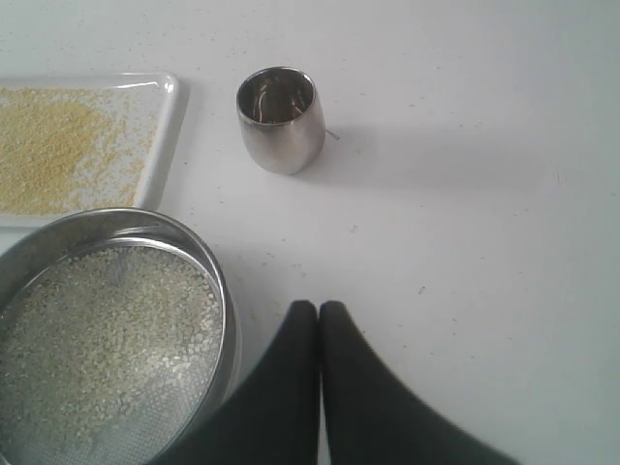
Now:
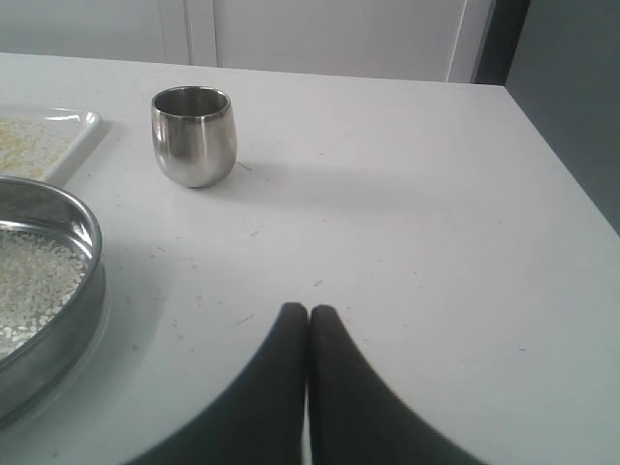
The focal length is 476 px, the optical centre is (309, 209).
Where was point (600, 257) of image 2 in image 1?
out of view
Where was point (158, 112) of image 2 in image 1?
[243, 117]
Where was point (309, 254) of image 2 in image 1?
[410, 254]
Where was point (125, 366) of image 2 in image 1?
hidden
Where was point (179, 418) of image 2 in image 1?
hidden
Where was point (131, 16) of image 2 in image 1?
out of view
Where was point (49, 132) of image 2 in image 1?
[134, 104]
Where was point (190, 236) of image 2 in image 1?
[293, 237]
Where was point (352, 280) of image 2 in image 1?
[455, 286]
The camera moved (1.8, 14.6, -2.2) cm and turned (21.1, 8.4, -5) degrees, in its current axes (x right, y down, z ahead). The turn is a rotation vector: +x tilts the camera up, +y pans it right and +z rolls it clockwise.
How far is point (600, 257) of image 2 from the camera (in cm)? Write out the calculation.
Match in image 1: out of view, so can't triangulate
Depth by eye ≈ 38.5 cm
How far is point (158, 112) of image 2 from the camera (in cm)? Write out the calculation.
Match in image 1: (243, 117)
Lens distortion: small
Without the rotation = (243, 117) rotated by (-21.1, -8.4, 5) degrees = (170, 286)
Shift in y = 286 - 112 = 174 px
Pixels from centre = 286 - 209 = 77 px
Depth = (focal length · move down - pixels from centre · move ahead) / shift = (476 · 14.6 - 77 · (-2.2)) / 174 = (6949.6 - (-169.4)) / 174 = 7119 / 174 = 40.9 cm
